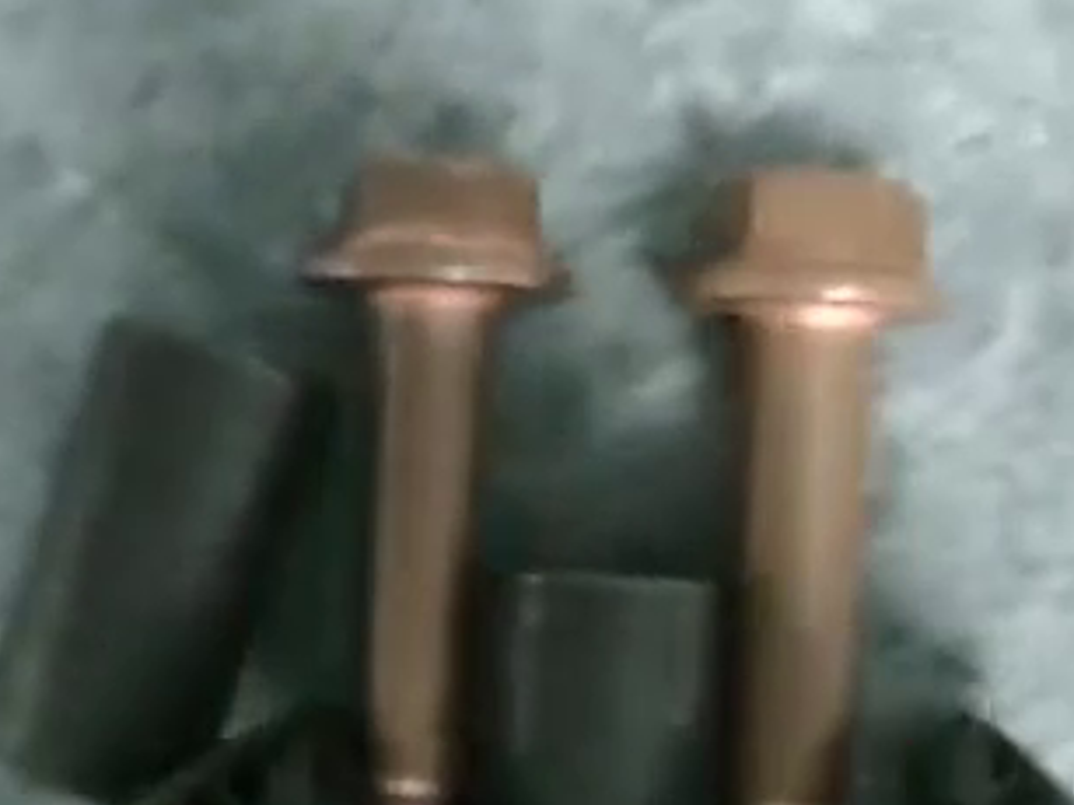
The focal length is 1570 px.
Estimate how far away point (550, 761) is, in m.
0.107
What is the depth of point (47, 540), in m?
0.115
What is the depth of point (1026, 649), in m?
0.118
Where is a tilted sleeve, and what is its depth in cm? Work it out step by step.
Location: (141, 558)
Edge pixels: (66, 793), (224, 355)
Size in the image = sqrt((224 - 66)^2 + (793 - 355)^2) = 466 px
Real size: about 3.3 cm
Distance = focal length * real size / size in the image = 1570 * 3.3 / 466 = 11.1 cm
